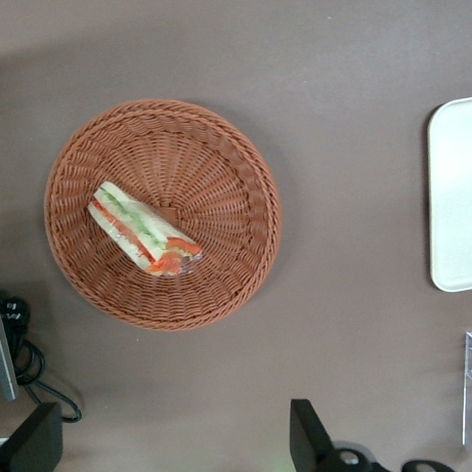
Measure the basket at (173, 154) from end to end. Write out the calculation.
Actual size ~ 28.8 cm
Edges: (45, 215), (280, 215)
Size in the image = 280 - 45 = 235 px
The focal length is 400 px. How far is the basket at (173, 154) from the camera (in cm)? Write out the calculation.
Depth = focal length * actual size / size in the image = 400 * 28.8 / 235 = 49.0 cm
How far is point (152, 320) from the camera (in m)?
0.531
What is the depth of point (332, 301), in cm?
58.3
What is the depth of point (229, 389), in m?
0.627
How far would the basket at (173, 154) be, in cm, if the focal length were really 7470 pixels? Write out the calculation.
Depth = focal length * actual size / size in the image = 7470 * 28.8 / 235 = 915.5 cm
